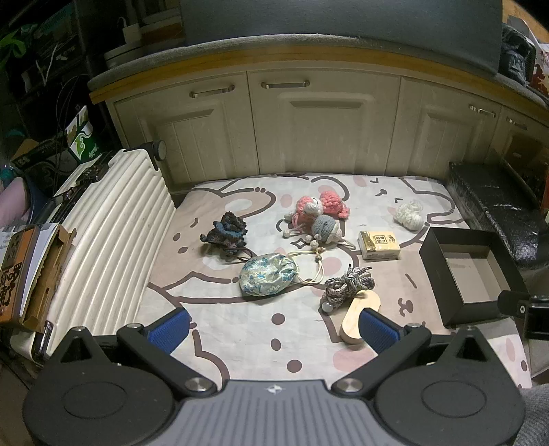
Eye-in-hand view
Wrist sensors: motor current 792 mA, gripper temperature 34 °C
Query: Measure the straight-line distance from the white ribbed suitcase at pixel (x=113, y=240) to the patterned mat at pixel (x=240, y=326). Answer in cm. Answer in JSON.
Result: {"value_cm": 26.8}
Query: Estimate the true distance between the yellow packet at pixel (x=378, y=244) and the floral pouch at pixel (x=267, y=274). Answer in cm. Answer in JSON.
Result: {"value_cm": 21.8}
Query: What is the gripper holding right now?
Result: Nothing
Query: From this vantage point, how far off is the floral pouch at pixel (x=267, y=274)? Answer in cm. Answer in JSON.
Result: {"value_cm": 42.5}
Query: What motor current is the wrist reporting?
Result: 792 mA
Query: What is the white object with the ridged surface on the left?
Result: A suitcase
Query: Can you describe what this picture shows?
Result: A black two-fingered gripper is over a pale patterned mat scattered with small soft items, with an open black box to the right, a white ribbed case to the left and cream cabinets behind.
